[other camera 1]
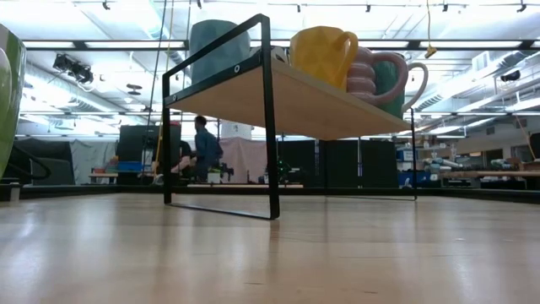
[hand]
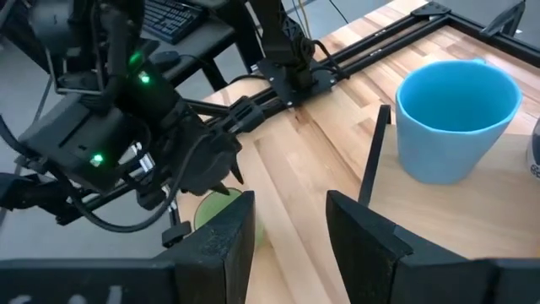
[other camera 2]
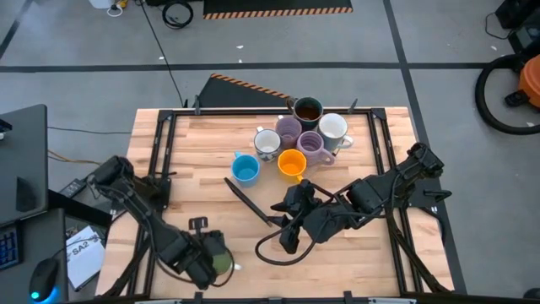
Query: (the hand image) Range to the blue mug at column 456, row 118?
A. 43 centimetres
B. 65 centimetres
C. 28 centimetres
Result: C
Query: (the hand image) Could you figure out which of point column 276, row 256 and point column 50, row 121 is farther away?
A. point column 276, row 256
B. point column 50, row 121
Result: A
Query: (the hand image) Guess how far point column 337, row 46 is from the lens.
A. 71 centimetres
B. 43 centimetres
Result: A
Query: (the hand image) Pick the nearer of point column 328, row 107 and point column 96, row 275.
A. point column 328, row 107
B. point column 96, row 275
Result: B
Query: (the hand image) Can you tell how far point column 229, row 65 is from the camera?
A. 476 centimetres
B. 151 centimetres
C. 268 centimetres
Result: B
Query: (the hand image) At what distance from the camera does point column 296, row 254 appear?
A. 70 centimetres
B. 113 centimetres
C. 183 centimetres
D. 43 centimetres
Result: D
